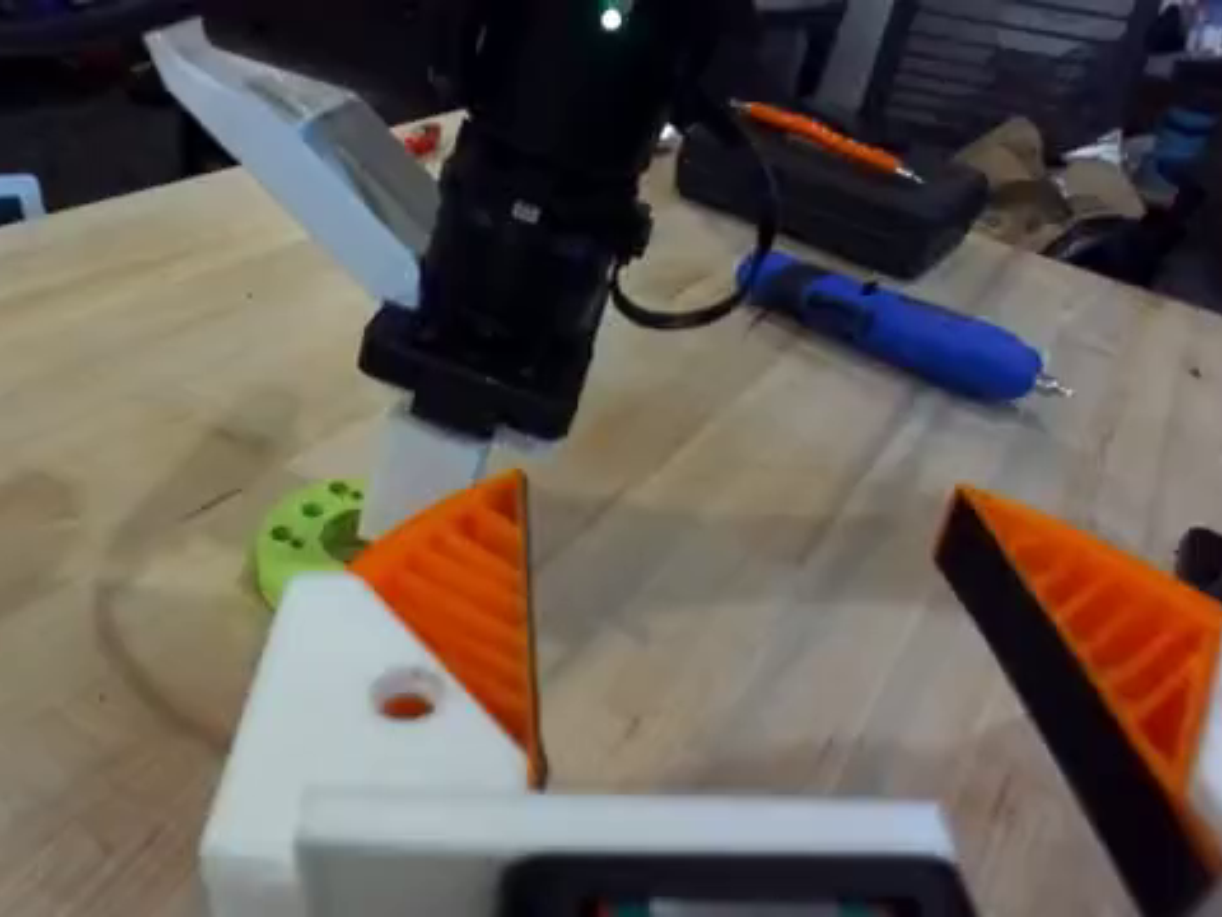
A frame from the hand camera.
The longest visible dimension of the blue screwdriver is 223 mm.
